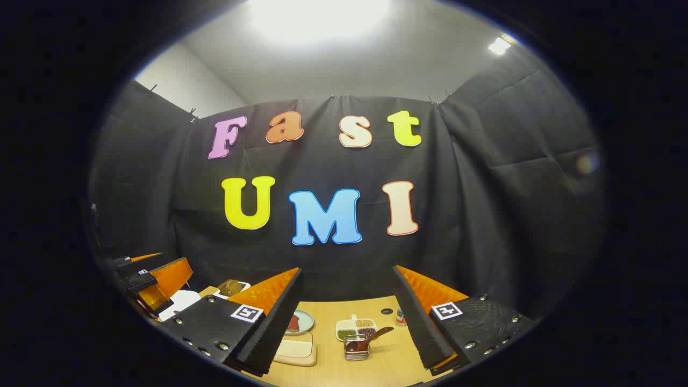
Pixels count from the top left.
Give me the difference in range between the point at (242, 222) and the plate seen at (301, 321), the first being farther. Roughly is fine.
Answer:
roughly 25 cm
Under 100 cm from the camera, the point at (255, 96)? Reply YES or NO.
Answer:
NO
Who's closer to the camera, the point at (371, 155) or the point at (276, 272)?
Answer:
the point at (276, 272)
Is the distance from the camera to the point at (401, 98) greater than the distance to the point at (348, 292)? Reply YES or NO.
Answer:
YES
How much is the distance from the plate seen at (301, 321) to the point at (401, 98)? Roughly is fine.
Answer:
roughly 162 cm
